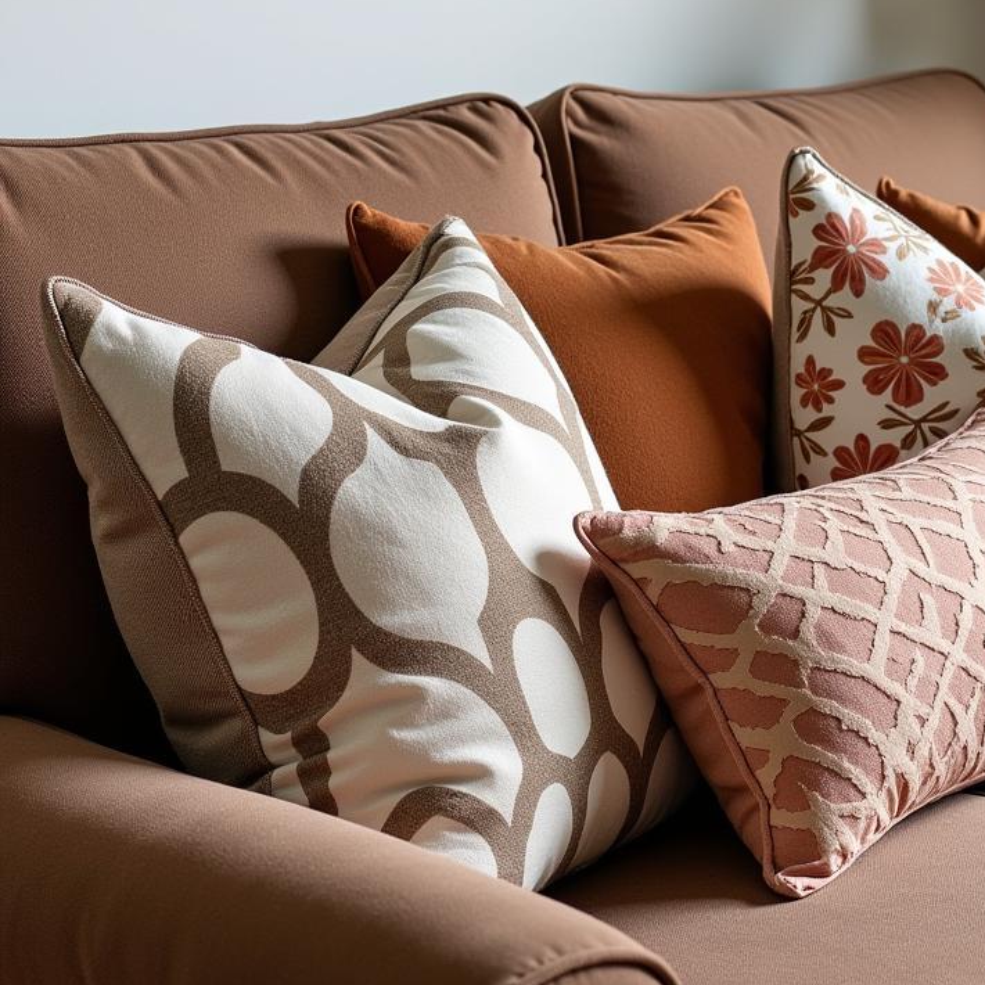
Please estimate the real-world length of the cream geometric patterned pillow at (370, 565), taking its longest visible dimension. About 2ft
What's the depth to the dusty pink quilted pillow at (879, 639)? About 7ft
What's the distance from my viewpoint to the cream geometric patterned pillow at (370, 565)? About 7ft
